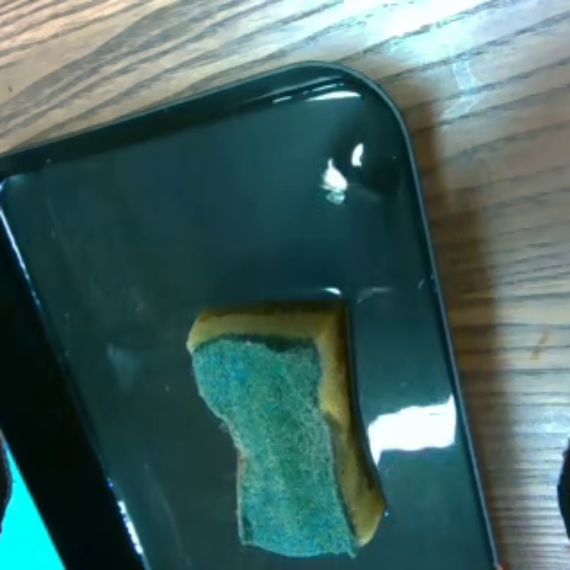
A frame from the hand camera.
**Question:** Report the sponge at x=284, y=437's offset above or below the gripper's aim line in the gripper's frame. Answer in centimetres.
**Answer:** The gripper's vertical error to the sponge at x=284, y=437, expressed in its own frame, is 7.3 cm down.

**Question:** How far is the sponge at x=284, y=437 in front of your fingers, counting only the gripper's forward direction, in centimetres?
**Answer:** Moving straight along its axis, the tool tip reaches the level of the sponge at x=284, y=437 after 8.4 cm.

